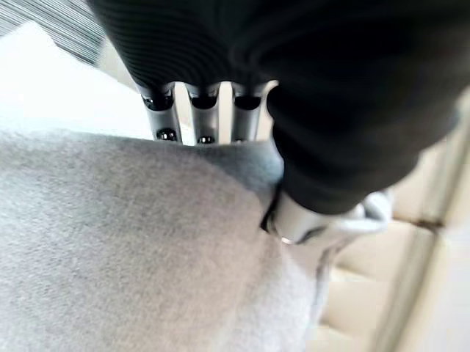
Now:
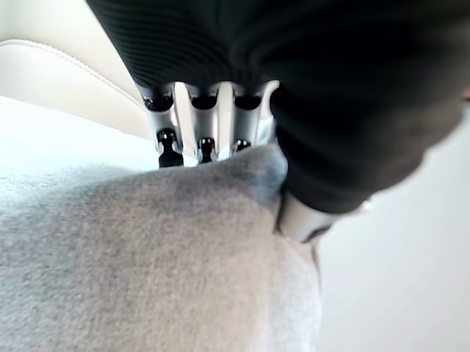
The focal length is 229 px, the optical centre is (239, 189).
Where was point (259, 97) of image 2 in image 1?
on the gripper
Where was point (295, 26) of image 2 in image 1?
on the gripper
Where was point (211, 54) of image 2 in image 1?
on the gripper
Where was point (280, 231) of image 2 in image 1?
moved
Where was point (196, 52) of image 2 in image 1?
on the gripper
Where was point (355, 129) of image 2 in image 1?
on the gripper
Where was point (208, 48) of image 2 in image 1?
on the gripper
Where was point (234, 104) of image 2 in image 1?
on the gripper
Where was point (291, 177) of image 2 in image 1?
on the gripper
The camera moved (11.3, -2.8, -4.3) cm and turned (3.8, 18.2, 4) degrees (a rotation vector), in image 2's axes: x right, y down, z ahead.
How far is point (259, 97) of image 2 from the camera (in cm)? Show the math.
Same point in image 1: it moves with the camera, so can't triangulate
Depth ≈ 11.0 cm
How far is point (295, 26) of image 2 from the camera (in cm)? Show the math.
Same point in image 1: it moves with the camera, so can't triangulate
Depth ≈ 4.6 cm
